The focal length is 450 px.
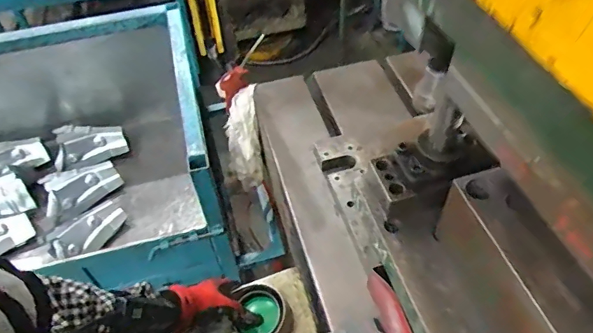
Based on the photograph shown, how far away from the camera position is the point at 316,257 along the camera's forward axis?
73.1 centimetres

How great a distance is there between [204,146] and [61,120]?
717 millimetres

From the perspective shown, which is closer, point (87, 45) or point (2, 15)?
point (87, 45)

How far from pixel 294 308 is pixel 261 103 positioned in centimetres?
44.3

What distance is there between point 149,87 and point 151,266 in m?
0.62

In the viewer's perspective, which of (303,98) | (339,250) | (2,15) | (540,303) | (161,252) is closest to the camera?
(540,303)

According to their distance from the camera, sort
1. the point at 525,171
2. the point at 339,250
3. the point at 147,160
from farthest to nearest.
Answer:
the point at 147,160 → the point at 339,250 → the point at 525,171

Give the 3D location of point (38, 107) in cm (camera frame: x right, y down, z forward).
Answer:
(-76.0, -17.4, 133.9)

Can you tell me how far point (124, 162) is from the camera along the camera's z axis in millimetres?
1367

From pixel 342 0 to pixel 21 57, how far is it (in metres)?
1.94

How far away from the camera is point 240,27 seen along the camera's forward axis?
2.54 m

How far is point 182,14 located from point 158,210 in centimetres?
56.2

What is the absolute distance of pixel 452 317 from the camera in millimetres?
491

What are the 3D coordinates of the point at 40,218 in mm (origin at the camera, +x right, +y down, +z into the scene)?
(-729, 148, 1293)

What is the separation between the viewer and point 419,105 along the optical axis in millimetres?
935

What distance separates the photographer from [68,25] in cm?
120.8

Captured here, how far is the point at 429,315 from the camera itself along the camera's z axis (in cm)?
50.2

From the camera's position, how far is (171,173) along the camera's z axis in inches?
55.58

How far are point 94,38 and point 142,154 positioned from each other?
0.36 metres

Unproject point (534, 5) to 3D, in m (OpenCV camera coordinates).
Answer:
(0.110, -0.074, 0.209)

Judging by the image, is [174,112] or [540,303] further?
[174,112]

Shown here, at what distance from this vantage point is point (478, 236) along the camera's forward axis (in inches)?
19.33

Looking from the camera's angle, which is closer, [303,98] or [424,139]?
[424,139]
